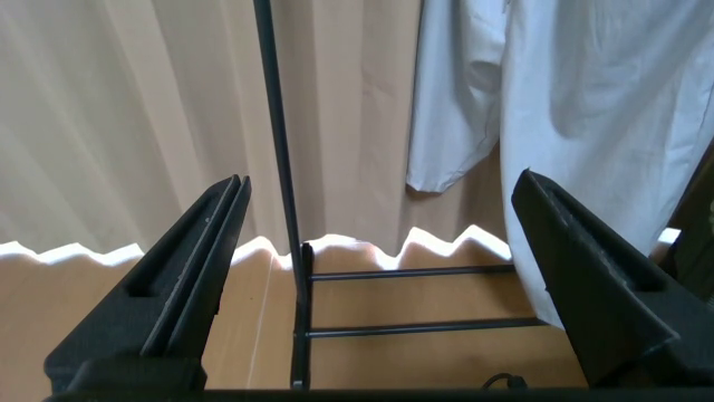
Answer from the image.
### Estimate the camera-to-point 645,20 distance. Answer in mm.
373 millimeters

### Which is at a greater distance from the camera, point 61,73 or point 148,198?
point 148,198

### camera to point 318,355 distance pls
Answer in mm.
790 millimeters

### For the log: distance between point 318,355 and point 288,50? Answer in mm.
632 millimeters

